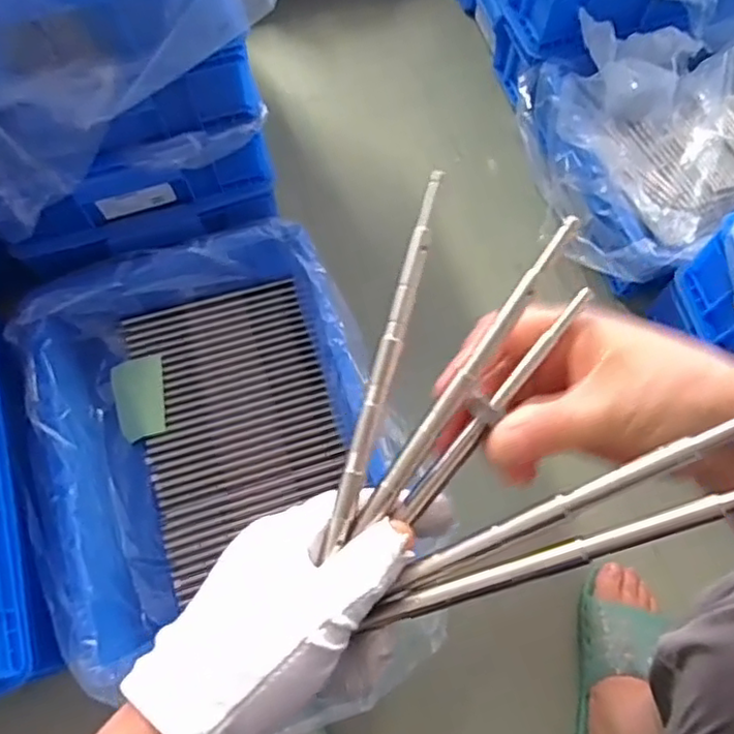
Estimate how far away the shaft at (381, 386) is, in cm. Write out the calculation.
Opposite edges: (439, 171), (333, 552)
Real size ≈ 15.6 cm
Size in the image = √((439 − 333)² + (552 − 171)²) = 395 px
Focal length ≈ 650 px
Depth = focal length × real size ÷ size in the image = 650 × 15.6 ÷ 395 = 25.7 cm
